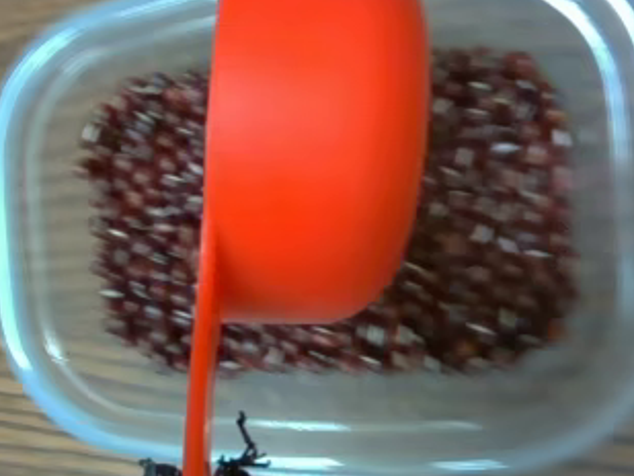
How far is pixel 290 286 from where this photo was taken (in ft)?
0.321

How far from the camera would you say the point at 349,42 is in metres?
0.094

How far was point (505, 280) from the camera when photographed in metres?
0.185

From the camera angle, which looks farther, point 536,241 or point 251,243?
point 536,241

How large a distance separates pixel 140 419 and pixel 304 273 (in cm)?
9.2

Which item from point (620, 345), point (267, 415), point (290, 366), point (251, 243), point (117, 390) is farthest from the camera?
point (267, 415)

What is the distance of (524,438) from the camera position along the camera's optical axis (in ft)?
0.477

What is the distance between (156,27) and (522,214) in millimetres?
105

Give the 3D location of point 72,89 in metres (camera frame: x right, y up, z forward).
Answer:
(-0.065, 0.040, 0.170)

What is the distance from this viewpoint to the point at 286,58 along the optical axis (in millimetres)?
92

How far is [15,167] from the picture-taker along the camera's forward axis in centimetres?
16.9

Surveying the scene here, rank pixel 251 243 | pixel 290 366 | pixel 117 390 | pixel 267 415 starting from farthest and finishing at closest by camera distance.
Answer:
pixel 267 415 → pixel 290 366 → pixel 117 390 → pixel 251 243

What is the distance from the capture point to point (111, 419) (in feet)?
0.546

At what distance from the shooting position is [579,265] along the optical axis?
17.0cm

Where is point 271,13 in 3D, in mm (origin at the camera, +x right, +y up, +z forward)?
(-7, 31, 94)

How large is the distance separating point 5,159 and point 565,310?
149 millimetres

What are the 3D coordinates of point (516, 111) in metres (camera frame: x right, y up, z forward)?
(0.050, 0.032, 0.182)

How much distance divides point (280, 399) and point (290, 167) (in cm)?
15.1

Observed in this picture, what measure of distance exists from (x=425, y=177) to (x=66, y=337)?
0.360ft

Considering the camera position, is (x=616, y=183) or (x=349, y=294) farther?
(x=616, y=183)

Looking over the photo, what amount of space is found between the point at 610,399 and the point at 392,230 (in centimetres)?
6.9

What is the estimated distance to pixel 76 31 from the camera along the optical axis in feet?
0.522

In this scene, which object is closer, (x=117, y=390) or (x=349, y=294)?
(x=349, y=294)
